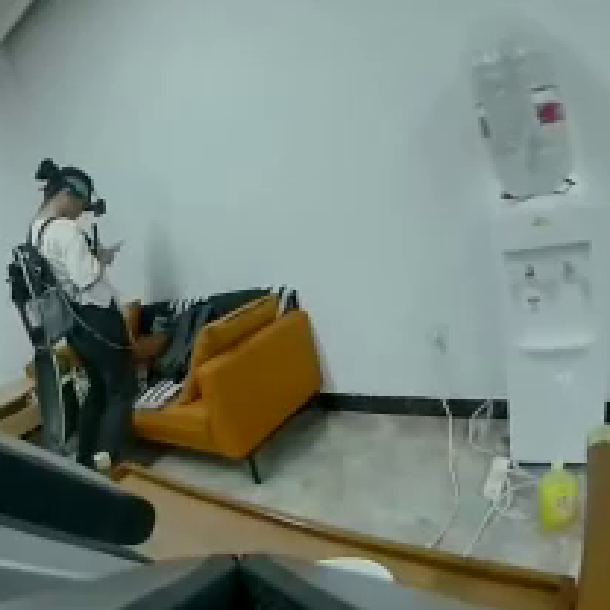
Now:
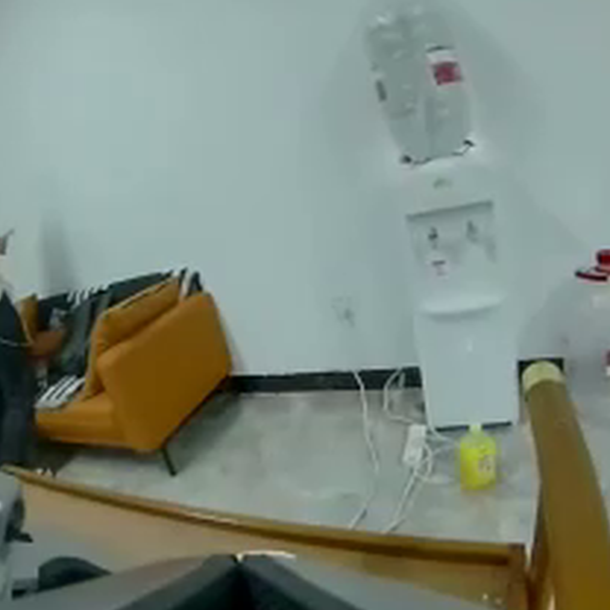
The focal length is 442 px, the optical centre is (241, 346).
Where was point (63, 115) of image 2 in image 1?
[174, 135]
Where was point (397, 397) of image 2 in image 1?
[483, 428]
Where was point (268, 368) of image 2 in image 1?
[358, 388]
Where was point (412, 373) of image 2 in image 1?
[500, 406]
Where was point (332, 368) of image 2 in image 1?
[422, 393]
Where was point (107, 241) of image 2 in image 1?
[210, 255]
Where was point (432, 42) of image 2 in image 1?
[536, 82]
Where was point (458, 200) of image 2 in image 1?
[556, 240]
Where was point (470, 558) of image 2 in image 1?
[529, 584]
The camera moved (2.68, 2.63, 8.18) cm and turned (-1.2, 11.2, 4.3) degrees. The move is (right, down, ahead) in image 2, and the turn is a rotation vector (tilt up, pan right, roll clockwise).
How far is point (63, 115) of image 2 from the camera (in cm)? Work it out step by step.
Same point in image 1: (174, 135)
Lens distortion: too large to triangulate
Estimated depth ≈ 181.8 cm
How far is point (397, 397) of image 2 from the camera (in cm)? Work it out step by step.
Same point in image 1: (483, 428)
Lens distortion: too large to triangulate
Estimated depth ≈ 164.5 cm
